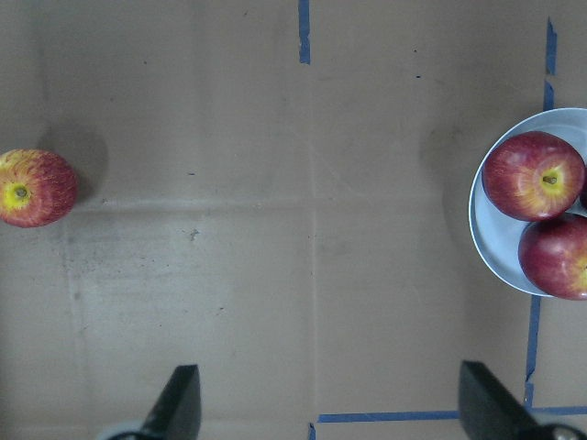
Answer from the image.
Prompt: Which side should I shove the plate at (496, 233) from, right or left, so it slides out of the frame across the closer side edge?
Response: Left.

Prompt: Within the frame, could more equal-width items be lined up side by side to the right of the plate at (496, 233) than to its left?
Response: No.

